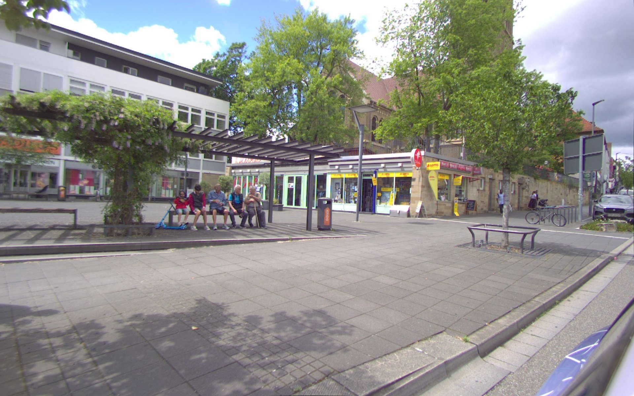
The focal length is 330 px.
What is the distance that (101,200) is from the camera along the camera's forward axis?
7386 millimetres

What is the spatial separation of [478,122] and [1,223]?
12804 mm

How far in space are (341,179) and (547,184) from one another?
21.7 metres

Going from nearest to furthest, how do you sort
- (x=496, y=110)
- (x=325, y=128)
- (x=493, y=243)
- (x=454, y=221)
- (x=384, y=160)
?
(x=496, y=110) → (x=493, y=243) → (x=454, y=221) → (x=384, y=160) → (x=325, y=128)

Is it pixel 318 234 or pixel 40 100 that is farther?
pixel 318 234

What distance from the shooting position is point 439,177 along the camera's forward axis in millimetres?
19582

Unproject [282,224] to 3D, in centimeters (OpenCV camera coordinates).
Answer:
(-111, 105, 1187)

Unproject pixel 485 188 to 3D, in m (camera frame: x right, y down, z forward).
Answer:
(12.24, -0.36, 23.17)

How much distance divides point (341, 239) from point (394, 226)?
193 inches

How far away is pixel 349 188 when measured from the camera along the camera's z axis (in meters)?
22.6

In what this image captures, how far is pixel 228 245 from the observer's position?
7195 mm

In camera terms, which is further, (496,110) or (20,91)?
(496,110)

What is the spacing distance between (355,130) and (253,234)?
30266 millimetres

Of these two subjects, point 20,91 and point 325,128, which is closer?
point 20,91

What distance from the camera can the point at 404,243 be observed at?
27.8 feet

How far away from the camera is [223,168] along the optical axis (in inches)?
1453

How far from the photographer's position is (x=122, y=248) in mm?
6356

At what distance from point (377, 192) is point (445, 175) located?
14.1 feet

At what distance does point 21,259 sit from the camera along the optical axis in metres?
5.30

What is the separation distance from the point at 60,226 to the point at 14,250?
327 cm

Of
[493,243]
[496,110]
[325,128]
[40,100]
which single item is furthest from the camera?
[325,128]

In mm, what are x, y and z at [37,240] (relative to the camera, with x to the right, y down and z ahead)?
(-5169, 826, 6149)

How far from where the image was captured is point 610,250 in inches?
346
